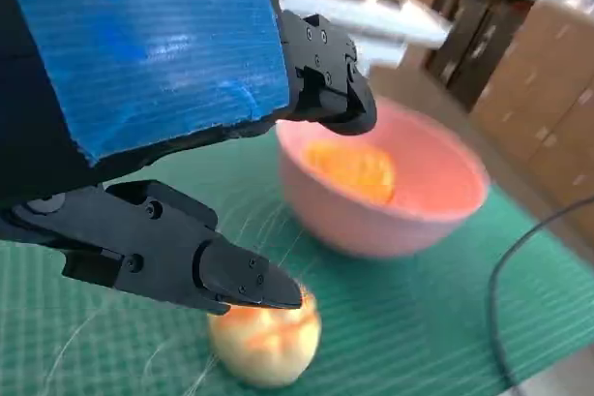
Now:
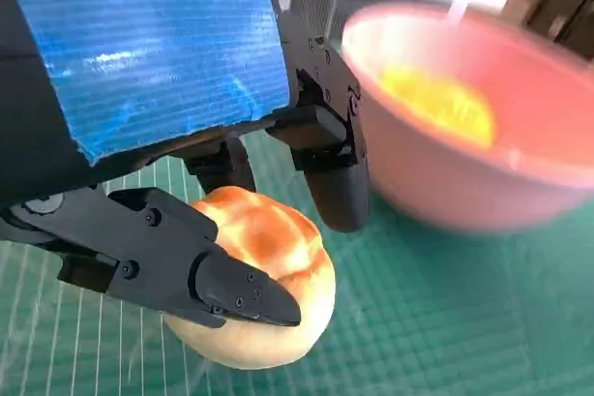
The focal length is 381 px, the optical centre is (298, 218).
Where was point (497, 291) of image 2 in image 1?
[405, 299]
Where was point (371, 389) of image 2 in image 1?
[322, 379]
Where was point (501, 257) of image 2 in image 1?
[406, 273]
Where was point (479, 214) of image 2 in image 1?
[383, 244]
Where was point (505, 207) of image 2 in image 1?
[398, 238]
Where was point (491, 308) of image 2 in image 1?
[402, 312]
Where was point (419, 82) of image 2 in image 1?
[333, 149]
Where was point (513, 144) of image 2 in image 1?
[406, 188]
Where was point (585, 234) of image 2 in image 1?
[465, 250]
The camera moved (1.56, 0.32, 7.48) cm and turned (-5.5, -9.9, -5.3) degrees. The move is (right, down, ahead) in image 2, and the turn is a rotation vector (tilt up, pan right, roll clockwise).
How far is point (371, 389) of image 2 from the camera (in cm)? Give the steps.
In image 1: (322, 379)
Lens distortion: small
Without the rotation = (322, 379) rotated by (5.5, 9.9, 5.3) degrees = (374, 345)
Shift in y = 345 - 389 = -44 px
Pixels from centre = 345 - 218 = 127 px
Depth = (focal length * move down - pixels from centre * move ahead) / shift = (381 * 0.32 - 127 * 7.48) / (-44) = (121.92 - 949.96) / (-44) = -828.04 / (-44) = 18.8 cm
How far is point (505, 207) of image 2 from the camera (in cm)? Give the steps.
In image 1: (398, 238)
Lens distortion: small
Without the rotation = (398, 238) rotated by (5.5, 9.9, 5.3) degrees = (471, 214)
Shift in x = 471 - 505 = -34 px
Pixels from centre = 471 - 298 = 173 px
Depth = (focal length * move right - pixels from centre * move ahead) / shift = (381 * 1.56 - 173 * 7.48) / (-34) = (594.36 - 1294.04) / (-34) = -699.68 / (-34) = 20.6 cm
